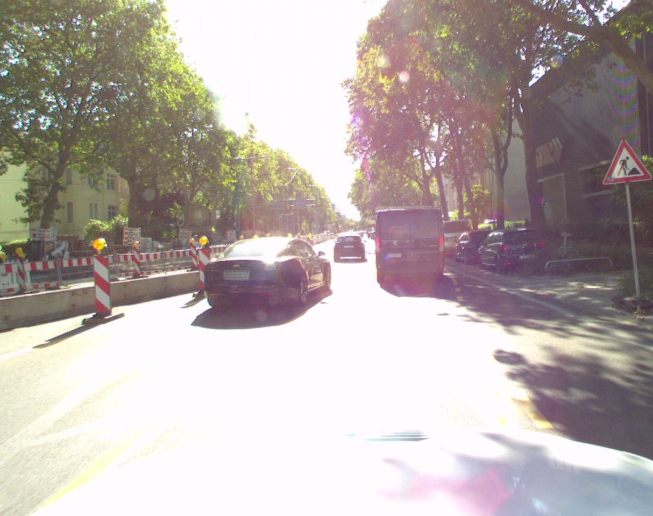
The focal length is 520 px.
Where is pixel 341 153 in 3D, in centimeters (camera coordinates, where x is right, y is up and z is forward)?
(187, 1069, 5324)

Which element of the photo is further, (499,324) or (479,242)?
(479,242)

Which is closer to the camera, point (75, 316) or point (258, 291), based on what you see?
point (258, 291)

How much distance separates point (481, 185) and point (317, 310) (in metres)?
55.2

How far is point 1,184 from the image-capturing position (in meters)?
47.3

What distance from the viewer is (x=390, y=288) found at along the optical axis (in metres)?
14.2

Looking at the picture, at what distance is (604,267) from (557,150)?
24.0m

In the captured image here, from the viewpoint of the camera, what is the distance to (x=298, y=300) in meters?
10.4

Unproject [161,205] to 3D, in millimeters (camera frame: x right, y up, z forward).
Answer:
(-18715, 6157, 62620)

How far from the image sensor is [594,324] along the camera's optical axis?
777 centimetres

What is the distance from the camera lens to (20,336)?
8.99m

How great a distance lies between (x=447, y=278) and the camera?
16043 mm

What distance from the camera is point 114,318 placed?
33.7 ft

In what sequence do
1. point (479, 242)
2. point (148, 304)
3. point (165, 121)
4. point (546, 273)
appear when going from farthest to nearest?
point (165, 121) > point (479, 242) > point (546, 273) > point (148, 304)

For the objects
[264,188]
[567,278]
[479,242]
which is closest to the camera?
[567,278]

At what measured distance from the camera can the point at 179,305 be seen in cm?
1168

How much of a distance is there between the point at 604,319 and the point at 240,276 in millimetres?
6400

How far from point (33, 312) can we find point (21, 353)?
9.34 feet

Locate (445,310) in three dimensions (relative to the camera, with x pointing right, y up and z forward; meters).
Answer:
(2.29, -0.96, 9.69)

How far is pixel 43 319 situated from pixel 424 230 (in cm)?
924

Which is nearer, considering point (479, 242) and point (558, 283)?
point (558, 283)

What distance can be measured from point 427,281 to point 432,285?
1.37 m

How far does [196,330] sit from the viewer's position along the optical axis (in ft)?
28.8
